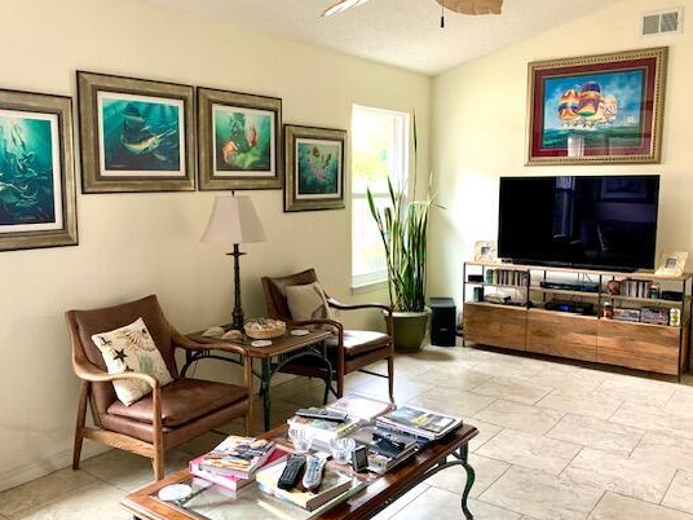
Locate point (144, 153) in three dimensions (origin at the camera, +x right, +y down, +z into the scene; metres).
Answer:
(-1.17, -0.62, 3.64)

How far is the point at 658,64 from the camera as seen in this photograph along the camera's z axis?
5.04 m

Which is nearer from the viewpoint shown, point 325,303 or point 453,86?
point 325,303

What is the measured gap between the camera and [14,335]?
3126 mm

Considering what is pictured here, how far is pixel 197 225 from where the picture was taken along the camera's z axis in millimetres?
4003

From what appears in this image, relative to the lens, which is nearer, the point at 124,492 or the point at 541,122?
the point at 124,492

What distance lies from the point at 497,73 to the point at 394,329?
8.42 feet

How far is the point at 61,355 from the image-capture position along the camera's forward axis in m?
3.33

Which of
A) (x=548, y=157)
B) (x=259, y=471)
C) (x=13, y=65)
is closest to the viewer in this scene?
(x=259, y=471)

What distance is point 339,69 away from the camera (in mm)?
5116

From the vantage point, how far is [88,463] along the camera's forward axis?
340cm

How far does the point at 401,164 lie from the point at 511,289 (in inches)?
62.4

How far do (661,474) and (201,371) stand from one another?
2.76 m

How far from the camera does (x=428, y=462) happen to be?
241 cm

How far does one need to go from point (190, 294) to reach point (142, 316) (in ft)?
1.76

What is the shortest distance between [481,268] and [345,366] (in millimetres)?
2354

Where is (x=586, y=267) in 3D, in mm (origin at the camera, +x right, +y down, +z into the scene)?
(1958, 58, 5137)

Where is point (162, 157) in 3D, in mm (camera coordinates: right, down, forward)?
(-1098, -613, 3746)

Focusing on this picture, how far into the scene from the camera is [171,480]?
2212 millimetres

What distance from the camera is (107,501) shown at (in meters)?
3.00

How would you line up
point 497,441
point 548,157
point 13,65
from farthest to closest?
point 548,157, point 497,441, point 13,65

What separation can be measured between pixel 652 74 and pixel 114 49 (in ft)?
13.4
